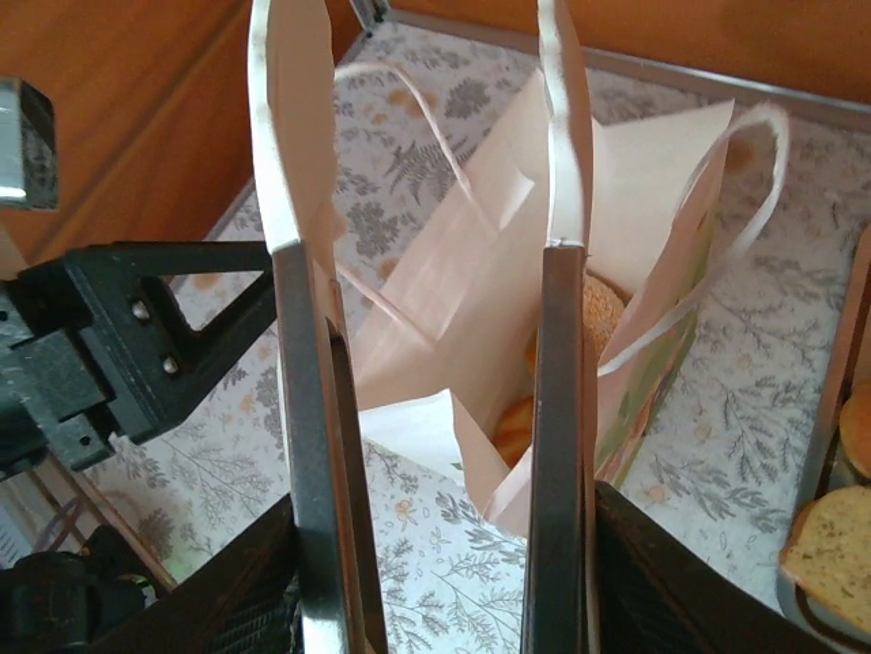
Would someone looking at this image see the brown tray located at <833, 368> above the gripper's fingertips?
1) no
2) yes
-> 2
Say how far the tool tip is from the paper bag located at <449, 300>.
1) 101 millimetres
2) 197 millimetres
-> 2
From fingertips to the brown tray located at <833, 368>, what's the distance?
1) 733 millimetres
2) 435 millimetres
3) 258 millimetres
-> 2
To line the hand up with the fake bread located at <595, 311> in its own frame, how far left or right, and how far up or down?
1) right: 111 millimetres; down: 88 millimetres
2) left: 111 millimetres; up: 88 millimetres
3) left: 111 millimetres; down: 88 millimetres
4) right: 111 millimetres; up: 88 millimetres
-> 1
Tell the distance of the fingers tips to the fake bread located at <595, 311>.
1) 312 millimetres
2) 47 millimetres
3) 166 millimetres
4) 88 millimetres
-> 1
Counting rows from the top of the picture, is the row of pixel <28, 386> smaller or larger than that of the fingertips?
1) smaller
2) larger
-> 1
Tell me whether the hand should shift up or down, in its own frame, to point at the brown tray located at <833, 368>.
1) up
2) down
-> 2
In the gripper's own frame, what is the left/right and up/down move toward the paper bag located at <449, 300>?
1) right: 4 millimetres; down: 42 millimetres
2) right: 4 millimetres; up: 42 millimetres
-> 1
